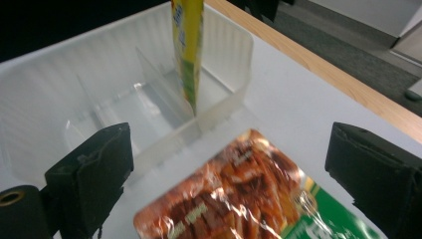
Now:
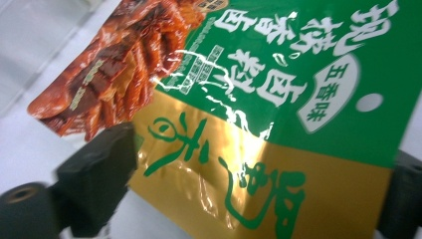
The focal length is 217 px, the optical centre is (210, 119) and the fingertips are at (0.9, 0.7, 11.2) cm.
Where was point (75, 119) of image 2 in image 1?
out of view
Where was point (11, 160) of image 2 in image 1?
out of view
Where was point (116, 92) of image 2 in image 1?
out of view
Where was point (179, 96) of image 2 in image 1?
out of view
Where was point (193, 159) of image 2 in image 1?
out of view
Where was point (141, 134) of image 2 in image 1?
out of view
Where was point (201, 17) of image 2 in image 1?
[296, 216]
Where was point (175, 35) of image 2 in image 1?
[272, 221]
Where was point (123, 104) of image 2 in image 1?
out of view
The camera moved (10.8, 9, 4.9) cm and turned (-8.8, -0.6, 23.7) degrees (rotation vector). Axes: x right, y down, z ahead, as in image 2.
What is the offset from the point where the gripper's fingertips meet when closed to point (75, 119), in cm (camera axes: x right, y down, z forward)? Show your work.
Match in image 1: out of view, so can't triangulate
Depth by eye ≈ 15.4 cm
Right of the camera = (x − centre x) × depth / focal length = (75 − 210) × 15.4 / 217 = -9.6 cm
Down from the camera = (y − centre y) × depth / focal length = (119 − 119) × 15.4 / 217 = 0.0 cm
From the fingertips = (right, down, depth) − fingertips = (-9.6, 0.0, 15.4) − (0.9, 0.7, 11.2) = (-10.5, -0.7, 4.2) cm
Is that point where the fingertips would close? no
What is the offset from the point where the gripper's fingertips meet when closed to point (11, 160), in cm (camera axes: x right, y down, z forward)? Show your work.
Match in image 1: out of view, so can't triangulate
Depth by eye ≈ 16.7 cm
Right of the camera ≈ -15.5 cm
Down from the camera ≈ 3.2 cm
From the fingertips = (right, down, depth) − fingertips = (-15.5, 3.2, 16.7) − (0.9, 0.7, 11.2) = (-16.4, 2.5, 5.5) cm
Is that point where the fingertips would close? no
